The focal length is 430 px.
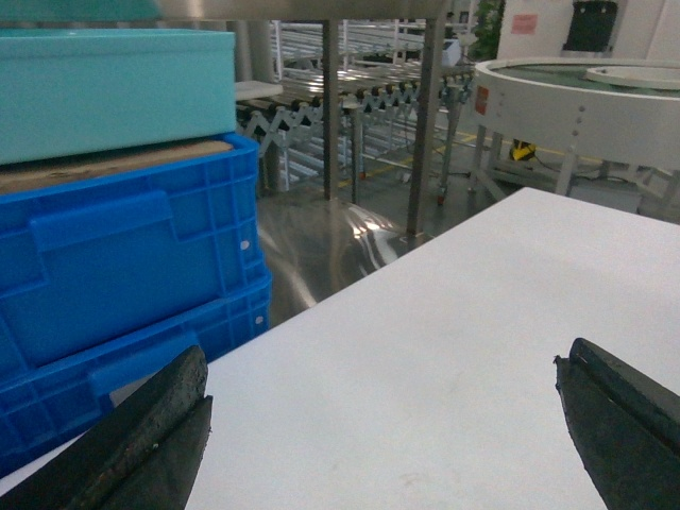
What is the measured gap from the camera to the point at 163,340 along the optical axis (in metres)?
0.448

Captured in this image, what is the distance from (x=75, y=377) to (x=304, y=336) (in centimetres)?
22.9

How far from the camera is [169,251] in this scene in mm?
422

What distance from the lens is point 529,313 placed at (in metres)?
0.541

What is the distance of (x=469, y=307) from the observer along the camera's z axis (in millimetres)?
552

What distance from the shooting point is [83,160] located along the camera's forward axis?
0.419 metres

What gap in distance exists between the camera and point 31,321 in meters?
0.364

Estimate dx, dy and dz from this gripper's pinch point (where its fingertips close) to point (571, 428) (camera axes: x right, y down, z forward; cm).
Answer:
(4.4, 1.6, 0.1)

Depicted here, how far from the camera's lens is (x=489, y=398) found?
1.364ft

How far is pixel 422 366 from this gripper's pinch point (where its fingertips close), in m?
0.374

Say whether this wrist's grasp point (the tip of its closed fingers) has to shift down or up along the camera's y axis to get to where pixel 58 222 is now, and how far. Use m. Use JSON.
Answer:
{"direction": "up", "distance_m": 0.057}

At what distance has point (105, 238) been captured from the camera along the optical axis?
377 mm

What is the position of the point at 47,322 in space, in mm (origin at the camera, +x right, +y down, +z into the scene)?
(-265, 50, 372)

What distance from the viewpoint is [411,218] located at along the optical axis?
130.1 cm

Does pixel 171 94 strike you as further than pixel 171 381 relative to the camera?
Yes

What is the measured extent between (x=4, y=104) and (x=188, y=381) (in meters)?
0.408

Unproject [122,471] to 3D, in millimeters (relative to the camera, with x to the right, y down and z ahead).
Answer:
(-35, 32, 66)

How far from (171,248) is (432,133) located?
3.000 ft

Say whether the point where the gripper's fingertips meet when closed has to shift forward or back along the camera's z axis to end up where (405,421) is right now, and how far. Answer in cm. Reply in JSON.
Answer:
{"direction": "forward", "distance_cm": 29.4}

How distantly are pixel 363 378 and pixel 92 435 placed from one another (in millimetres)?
387

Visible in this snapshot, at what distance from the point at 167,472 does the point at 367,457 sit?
31.0 cm

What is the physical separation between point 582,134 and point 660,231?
102.6 cm

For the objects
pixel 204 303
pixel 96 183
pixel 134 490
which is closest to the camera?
pixel 134 490

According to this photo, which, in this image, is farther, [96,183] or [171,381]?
[96,183]

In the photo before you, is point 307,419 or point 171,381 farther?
point 307,419

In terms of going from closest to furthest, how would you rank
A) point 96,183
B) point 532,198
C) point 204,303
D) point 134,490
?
point 134,490 < point 96,183 < point 204,303 < point 532,198

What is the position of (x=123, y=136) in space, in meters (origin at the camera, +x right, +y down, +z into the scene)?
(-0.225, -0.128, 0.422)
